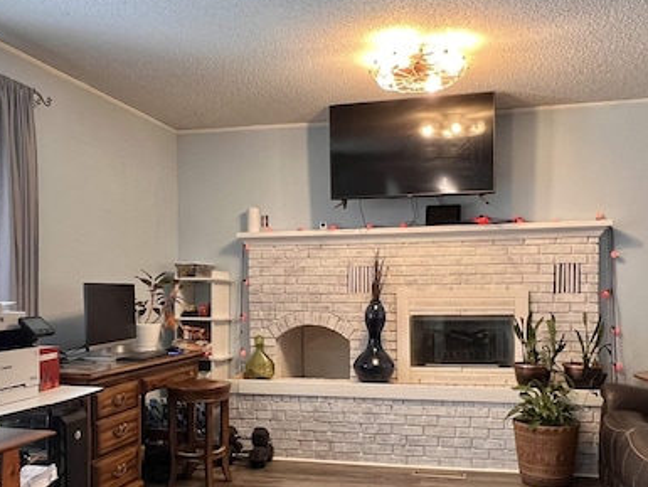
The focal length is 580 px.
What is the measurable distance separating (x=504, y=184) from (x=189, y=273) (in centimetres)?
244

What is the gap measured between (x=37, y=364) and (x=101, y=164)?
1.77 m

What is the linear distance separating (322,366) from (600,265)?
7.38 feet

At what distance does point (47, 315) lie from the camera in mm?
3468

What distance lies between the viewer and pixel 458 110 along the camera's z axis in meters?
3.98

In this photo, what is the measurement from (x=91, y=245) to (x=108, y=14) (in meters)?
1.53

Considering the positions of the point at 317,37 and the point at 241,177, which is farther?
the point at 241,177

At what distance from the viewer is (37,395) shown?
2.57m

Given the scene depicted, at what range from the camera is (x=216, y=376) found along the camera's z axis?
14.6 feet

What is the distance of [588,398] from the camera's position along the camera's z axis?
3580mm

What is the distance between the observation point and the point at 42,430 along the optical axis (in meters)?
2.51

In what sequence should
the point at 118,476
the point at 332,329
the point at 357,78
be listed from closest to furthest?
1. the point at 118,476
2. the point at 357,78
3. the point at 332,329

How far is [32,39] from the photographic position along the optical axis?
3216 millimetres

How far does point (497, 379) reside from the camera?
4073 mm

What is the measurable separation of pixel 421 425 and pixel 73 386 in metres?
2.23

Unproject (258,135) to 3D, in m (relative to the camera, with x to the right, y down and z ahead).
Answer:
(-0.52, -0.85, 4.85)

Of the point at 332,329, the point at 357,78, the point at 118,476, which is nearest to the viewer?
the point at 118,476

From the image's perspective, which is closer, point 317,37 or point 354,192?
point 317,37

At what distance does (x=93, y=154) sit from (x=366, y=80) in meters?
1.82

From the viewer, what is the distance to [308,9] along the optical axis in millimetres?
2823

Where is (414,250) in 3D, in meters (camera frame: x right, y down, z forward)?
(0.68, 0.06, 4.30)

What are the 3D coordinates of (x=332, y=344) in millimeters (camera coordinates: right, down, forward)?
(73, 829, 4711)

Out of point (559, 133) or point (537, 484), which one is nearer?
point (537, 484)
